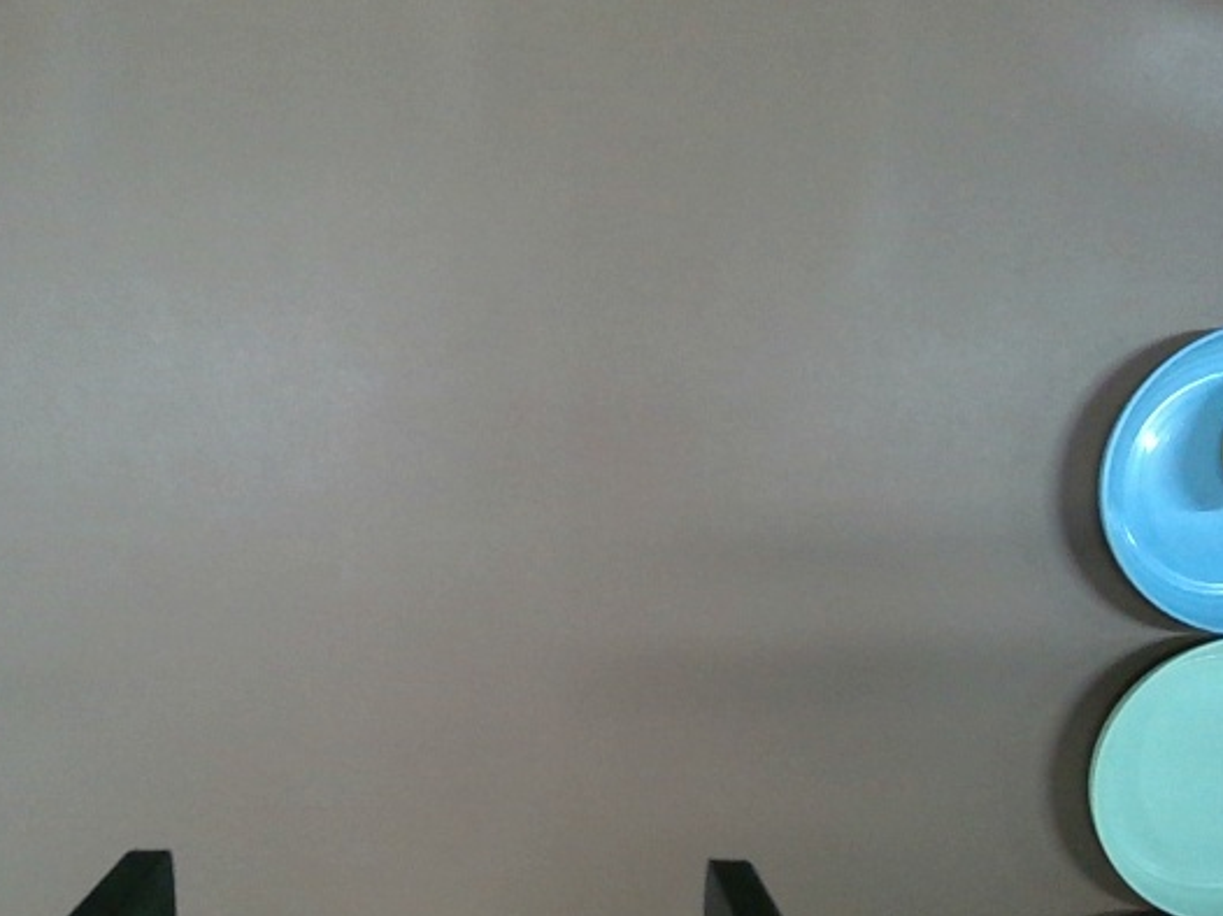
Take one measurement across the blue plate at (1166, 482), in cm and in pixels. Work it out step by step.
Actual span ≈ 15.9 cm
Edge pixels: (1167, 361), (1167, 612)
Span in pixels = 612 - 361 = 251 px
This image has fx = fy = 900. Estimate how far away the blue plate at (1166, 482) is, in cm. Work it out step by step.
Distance = focal length * actual span / span in pixels = 900 * 15.9 / 251 = 57.0 cm
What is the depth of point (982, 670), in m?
0.603
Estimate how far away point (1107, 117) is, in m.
0.561
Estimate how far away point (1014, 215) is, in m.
0.569
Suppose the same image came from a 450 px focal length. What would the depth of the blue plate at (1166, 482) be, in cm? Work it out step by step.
Distance = focal length * actual span / span in pixels = 450 * 15.9 / 251 = 28.5 cm
